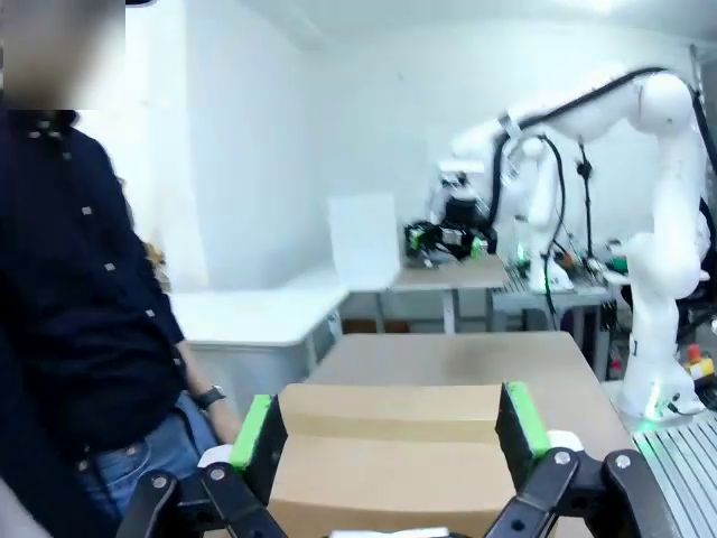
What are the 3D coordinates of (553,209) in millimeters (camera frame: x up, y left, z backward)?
(296, -877, -1664)

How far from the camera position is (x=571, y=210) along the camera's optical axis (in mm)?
2462

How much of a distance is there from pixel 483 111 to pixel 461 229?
2.664 m

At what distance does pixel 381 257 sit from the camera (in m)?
2.266

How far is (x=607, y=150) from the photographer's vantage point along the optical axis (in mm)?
2715

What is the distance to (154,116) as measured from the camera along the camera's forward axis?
172.4 cm

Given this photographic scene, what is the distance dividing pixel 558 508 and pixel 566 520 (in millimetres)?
416

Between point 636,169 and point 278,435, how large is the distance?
3.553 m

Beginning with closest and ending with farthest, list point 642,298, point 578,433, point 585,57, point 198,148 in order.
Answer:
1. point 578,433
2. point 642,298
3. point 198,148
4. point 585,57

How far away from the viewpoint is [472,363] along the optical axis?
2.693 ft

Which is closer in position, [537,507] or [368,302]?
[537,507]

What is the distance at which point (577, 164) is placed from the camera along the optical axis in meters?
1.893

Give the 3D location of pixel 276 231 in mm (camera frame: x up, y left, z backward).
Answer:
(277, 520, -2530)

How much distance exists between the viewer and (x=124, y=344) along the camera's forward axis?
46.2cm

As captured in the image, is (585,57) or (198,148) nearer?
(198,148)

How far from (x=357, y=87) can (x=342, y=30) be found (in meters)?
0.507

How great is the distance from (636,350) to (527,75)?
2.756 meters

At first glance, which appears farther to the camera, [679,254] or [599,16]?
[599,16]

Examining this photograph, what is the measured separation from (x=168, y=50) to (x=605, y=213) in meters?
3.221

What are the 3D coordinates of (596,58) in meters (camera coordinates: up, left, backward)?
(1.737, -1.913, -2.542)

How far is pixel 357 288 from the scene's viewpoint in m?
1.954

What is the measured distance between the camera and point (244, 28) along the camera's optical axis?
2104 mm

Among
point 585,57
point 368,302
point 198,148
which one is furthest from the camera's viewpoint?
point 368,302
